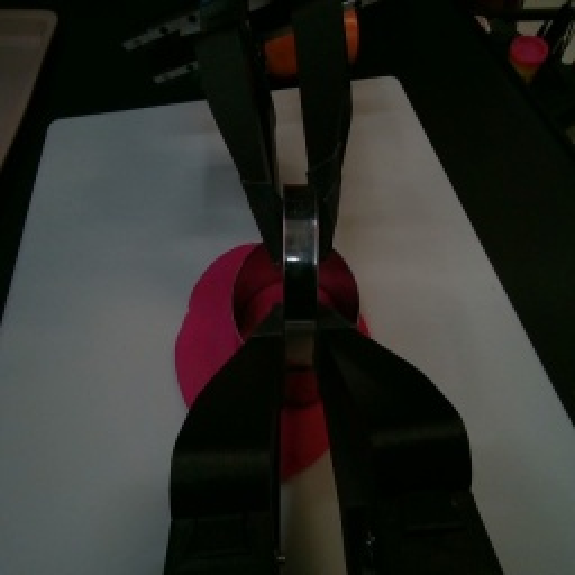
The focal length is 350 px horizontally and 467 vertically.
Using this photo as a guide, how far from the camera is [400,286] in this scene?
160 millimetres

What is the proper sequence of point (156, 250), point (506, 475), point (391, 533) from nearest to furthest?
point (391, 533) < point (506, 475) < point (156, 250)

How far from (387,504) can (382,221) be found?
12.2 centimetres

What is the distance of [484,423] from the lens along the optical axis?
0.14 m

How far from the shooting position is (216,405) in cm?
8.8

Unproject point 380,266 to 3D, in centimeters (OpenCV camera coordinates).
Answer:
(4.2, -0.9, 16.5)

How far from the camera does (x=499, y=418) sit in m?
0.14

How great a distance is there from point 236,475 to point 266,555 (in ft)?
0.04

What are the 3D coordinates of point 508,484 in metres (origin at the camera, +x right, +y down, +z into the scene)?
(0.080, 0.052, 0.127)

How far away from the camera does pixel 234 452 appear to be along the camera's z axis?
0.237 feet

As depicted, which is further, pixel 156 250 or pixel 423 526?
pixel 156 250

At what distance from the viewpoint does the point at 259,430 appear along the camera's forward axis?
78 mm

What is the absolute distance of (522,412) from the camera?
0.456 feet

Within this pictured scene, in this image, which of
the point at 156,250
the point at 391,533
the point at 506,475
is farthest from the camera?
the point at 156,250

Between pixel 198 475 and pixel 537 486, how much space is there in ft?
0.41

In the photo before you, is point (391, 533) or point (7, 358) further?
point (7, 358)

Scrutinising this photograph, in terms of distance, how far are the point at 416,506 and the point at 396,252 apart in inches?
4.35

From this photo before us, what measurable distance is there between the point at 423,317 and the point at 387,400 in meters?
0.08

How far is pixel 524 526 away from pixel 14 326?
0.21 meters

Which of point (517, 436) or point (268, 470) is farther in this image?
point (517, 436)

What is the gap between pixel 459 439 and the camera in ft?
0.24

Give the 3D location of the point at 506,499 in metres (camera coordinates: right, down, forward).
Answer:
(0.078, 0.056, 0.125)

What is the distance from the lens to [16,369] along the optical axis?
140mm
